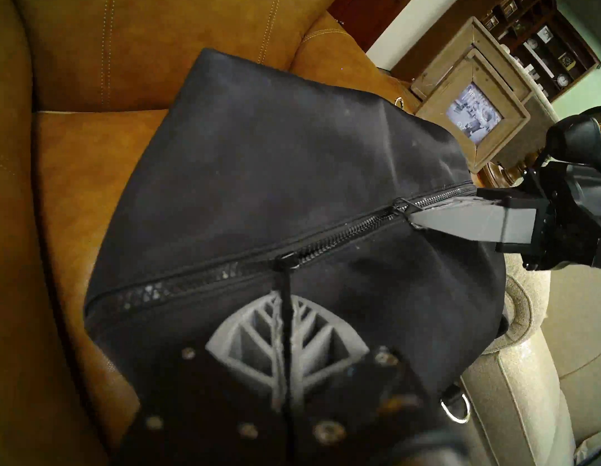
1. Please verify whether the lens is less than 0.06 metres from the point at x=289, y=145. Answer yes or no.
no
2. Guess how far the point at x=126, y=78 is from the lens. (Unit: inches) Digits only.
14.9
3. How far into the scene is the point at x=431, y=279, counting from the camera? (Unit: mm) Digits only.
165
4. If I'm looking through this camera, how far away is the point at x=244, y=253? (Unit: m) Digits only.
0.115
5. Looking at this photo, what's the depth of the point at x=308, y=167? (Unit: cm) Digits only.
14.7
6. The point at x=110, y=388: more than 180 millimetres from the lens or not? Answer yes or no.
yes
